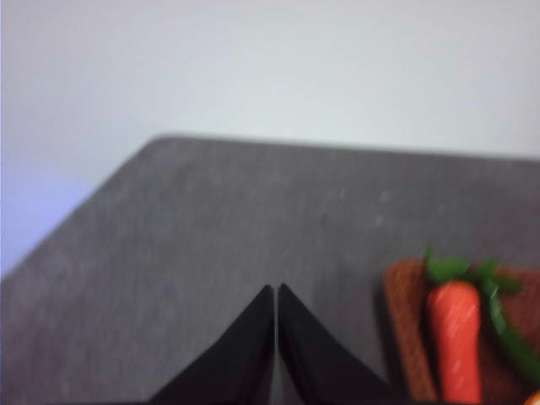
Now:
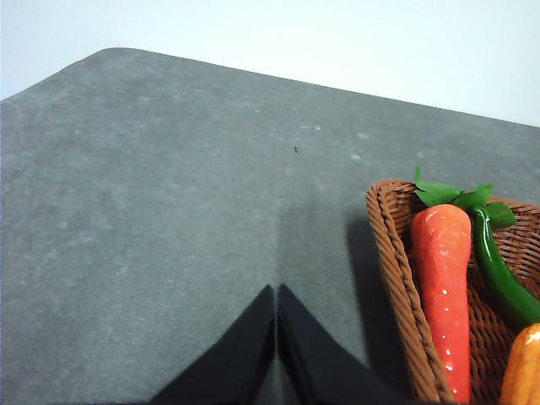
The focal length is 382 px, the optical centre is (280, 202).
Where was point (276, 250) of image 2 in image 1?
hidden
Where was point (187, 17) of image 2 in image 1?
[219, 105]
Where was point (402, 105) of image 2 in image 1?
[421, 157]
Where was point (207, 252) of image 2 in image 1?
hidden
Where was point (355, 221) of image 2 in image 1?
[381, 288]
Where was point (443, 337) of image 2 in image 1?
out of view
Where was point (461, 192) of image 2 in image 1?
[470, 267]
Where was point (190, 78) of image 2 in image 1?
[226, 158]
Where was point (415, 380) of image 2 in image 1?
out of view
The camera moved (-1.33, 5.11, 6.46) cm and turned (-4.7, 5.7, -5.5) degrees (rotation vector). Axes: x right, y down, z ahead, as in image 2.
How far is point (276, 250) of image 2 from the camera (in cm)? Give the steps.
Match in image 1: hidden, so can't triangulate
Depth by eye: about 32.2 cm
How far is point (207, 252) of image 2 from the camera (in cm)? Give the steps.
Match in image 1: hidden, so can't triangulate
Depth by eye: about 30.6 cm
